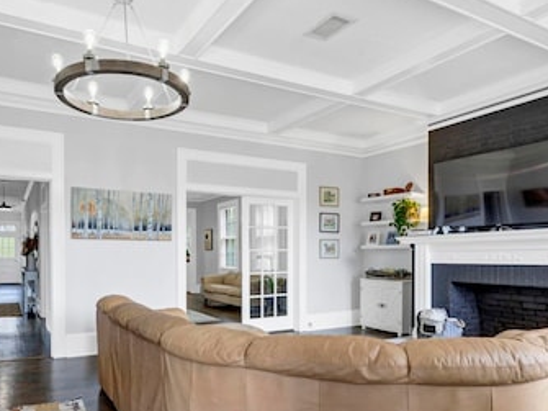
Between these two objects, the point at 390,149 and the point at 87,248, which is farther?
the point at 390,149

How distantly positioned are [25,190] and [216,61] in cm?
678

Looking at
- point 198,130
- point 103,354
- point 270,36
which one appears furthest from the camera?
point 198,130

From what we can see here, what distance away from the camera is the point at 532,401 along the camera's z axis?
1601mm

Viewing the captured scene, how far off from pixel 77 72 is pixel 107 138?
8.38 ft

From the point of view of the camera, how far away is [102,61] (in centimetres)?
263

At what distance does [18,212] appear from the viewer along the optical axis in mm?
13153

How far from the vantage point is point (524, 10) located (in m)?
3.61

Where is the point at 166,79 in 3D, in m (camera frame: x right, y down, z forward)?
(-0.67, -0.75, 2.77)

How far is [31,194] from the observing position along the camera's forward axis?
347 inches

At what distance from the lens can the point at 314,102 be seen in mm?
5603

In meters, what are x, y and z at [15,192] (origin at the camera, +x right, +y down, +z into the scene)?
(-5.73, -0.30, 9.32)

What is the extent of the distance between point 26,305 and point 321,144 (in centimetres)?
617

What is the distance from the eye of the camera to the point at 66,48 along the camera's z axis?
12.8 ft

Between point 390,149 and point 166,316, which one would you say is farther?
point 390,149

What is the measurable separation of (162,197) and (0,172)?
5.98 feet

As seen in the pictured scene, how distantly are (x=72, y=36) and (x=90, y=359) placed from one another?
10.3ft

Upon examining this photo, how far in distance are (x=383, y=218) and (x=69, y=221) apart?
4.48 m

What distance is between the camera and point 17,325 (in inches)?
254

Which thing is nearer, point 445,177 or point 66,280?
point 66,280

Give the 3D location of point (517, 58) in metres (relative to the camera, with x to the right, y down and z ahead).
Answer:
(2.17, -1.30, 4.67)

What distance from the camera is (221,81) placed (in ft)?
15.7

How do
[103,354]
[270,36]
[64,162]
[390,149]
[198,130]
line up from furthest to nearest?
[390,149]
[198,130]
[64,162]
[270,36]
[103,354]
